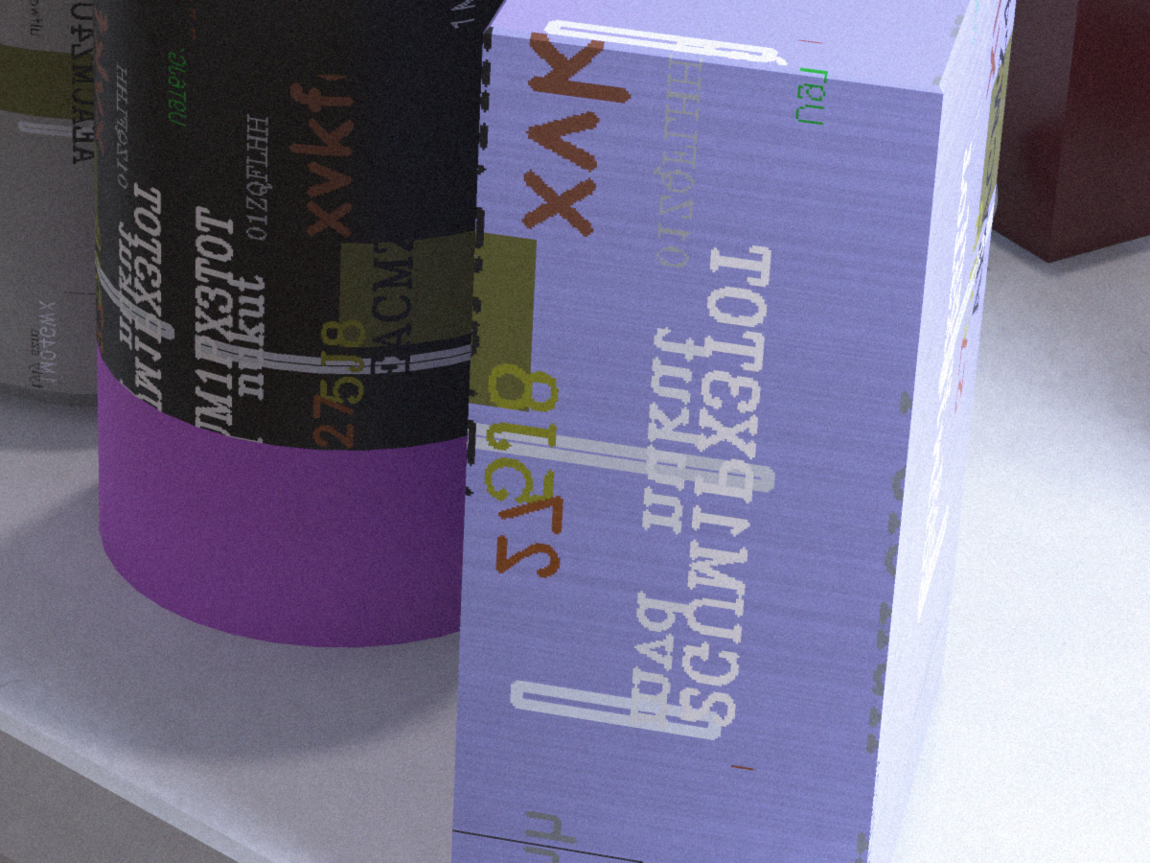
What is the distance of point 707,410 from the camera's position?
580mm

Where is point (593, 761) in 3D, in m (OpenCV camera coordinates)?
(0.003, 0.051, 0.613)

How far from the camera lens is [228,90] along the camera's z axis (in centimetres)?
66.1

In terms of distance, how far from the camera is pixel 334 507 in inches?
27.36

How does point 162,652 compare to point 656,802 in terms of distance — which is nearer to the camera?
point 656,802

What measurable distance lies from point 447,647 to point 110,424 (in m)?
0.073

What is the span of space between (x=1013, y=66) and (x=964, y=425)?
7.69 inches

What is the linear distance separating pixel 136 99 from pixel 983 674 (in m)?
0.181

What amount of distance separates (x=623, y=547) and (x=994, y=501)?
0.187 m

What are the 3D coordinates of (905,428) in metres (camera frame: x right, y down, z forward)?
(0.047, 0.000, 0.574)

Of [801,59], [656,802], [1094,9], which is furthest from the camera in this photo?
[1094,9]

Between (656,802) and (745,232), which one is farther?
(656,802)

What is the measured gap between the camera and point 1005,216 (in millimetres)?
866

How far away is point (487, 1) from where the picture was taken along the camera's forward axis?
65.7 cm

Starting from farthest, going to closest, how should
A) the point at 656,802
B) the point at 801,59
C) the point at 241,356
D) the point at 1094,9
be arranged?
1. the point at 1094,9
2. the point at 241,356
3. the point at 656,802
4. the point at 801,59

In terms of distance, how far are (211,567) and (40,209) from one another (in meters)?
0.090

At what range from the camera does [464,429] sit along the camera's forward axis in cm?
69.5

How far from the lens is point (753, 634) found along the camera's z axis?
1.956 feet

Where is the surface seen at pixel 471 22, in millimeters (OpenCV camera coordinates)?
(-17, -67, 657)

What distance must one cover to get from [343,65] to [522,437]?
0.094 metres

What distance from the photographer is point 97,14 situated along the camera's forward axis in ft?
2.244

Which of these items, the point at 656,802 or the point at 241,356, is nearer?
the point at 656,802

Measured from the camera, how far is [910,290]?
564 millimetres
